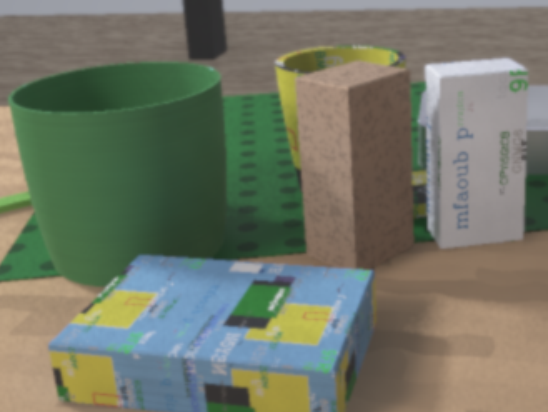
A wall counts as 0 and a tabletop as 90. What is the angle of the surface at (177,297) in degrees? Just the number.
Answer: 90
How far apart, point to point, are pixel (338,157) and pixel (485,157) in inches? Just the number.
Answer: 3
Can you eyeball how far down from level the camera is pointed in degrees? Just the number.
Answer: 23
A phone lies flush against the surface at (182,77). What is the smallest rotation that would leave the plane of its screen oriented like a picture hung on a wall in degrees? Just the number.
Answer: 0
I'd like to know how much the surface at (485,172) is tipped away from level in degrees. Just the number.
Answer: 90
